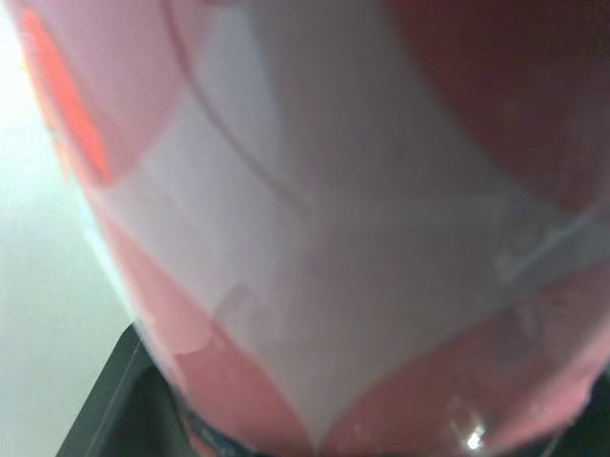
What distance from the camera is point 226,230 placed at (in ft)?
0.375

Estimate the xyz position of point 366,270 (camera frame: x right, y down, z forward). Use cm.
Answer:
(1.7, 1.2, 10.9)

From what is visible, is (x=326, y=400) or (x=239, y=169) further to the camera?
(x=239, y=169)

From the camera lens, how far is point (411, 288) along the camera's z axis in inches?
4.38

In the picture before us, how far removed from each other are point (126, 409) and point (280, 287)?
54 mm

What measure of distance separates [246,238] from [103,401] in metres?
0.060

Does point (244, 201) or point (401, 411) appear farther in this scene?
point (244, 201)

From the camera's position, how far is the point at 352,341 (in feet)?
0.344

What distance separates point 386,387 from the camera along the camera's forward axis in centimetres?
9.6

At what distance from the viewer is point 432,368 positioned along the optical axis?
0.100m

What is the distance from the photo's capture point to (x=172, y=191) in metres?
0.119

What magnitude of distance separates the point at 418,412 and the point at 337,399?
0.020 meters

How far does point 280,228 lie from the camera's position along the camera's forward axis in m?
0.113

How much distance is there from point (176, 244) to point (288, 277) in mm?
35

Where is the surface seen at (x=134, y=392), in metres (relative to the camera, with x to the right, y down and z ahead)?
(-0.029, 0.028, 0.063)

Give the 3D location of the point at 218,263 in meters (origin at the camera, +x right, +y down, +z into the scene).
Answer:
(-0.025, 0.010, 0.109)

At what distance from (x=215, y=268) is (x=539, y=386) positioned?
0.305 feet

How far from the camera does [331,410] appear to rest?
0.299 feet

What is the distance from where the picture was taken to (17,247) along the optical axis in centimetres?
13.0

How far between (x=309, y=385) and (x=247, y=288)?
0.102 ft
